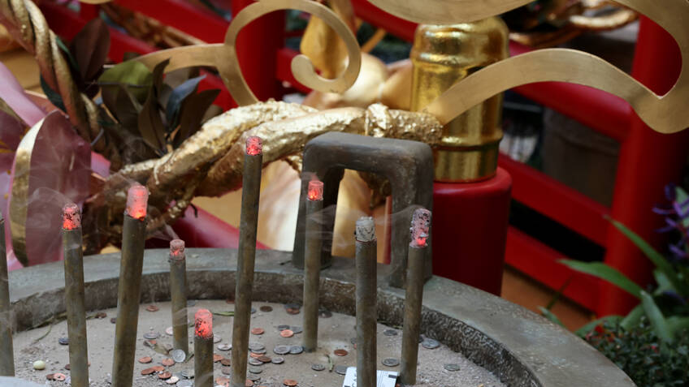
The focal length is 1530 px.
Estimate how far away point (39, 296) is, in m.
2.125
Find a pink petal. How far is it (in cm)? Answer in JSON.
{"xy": [54, 185], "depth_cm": 230.4}
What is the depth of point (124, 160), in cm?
251.6
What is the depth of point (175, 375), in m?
2.016
